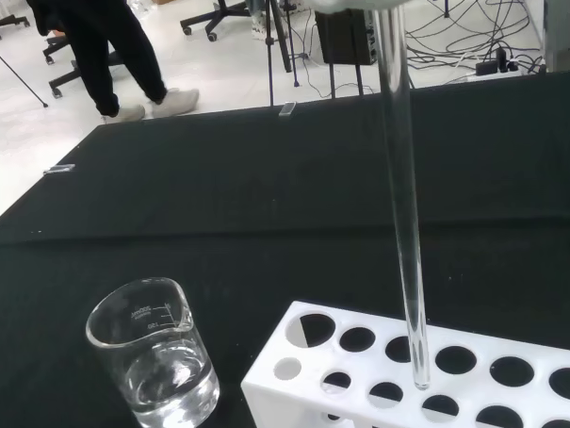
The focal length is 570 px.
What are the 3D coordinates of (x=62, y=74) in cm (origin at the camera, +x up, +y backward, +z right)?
(99.7, -415.2, -157.9)

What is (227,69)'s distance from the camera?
3.46 m

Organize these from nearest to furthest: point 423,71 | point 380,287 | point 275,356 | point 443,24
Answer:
point 275,356 < point 380,287 < point 423,71 < point 443,24

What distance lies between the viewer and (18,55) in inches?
193.20

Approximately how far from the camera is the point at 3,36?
5.69 m

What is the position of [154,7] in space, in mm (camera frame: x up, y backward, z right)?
(1883, -5296, -1188)

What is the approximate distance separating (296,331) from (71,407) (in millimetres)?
221

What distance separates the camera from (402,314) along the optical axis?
472 millimetres

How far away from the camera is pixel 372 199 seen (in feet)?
2.05

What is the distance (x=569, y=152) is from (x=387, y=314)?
297 mm

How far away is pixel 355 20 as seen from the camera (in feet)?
9.11

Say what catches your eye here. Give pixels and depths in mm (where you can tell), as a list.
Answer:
- glass rod (402, 206)
- white test tube rack (515, 404): 282 mm

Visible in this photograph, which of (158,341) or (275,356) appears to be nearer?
(275,356)

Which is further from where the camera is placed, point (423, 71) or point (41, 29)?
point (41, 29)

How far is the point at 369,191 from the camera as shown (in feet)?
2.09

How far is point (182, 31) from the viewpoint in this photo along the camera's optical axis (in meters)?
4.40

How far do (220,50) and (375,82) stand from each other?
4.593ft

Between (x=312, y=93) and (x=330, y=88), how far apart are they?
9.3cm
